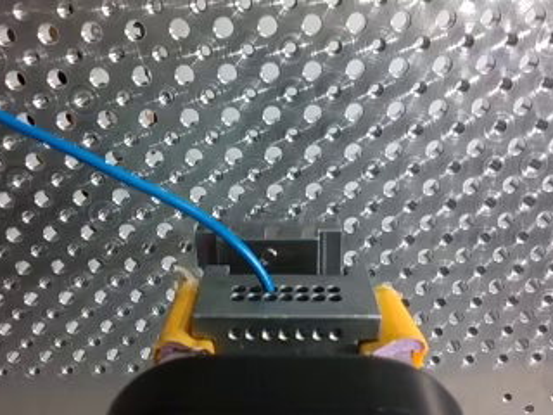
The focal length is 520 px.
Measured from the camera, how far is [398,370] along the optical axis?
0.260 ft

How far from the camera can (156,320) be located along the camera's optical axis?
299 millimetres

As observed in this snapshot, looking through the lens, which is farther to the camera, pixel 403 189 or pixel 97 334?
pixel 97 334

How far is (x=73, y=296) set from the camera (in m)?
0.29

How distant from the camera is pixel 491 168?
26.4 centimetres

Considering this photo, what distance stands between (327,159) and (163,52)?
9.3cm

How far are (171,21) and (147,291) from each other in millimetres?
144

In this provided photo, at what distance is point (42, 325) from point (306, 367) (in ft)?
0.88

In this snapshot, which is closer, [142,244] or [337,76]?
[337,76]

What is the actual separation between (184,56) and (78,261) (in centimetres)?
12.6

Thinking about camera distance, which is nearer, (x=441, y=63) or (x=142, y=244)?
(x=441, y=63)

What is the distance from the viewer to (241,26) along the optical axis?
239mm

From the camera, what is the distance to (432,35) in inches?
9.42

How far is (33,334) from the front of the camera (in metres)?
0.30

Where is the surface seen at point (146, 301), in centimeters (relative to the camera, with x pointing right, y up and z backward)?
(-7.4, -5.3, -29.5)

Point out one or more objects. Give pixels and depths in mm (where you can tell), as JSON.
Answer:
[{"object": "blue cable", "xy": [85, 158]}, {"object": "connector", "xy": [287, 301], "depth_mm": 117}]

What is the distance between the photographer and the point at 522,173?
0.864 feet

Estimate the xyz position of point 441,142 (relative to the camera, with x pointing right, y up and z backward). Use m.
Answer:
(0.082, 0.032, -0.258)
